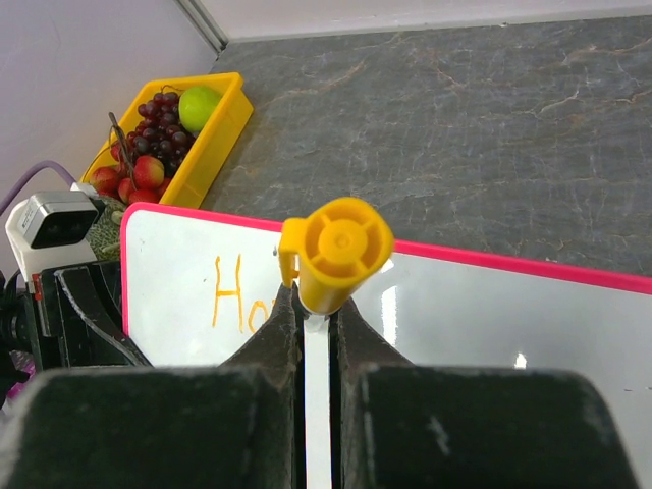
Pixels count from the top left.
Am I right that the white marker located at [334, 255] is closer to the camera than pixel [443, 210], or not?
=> yes
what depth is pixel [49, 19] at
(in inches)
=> 23.6 in
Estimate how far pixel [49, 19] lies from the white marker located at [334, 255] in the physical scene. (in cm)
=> 76.8 cm
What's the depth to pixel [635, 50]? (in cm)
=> 38.6 cm
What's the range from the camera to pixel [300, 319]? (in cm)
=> 10.6 cm
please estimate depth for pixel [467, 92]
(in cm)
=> 45.4 cm
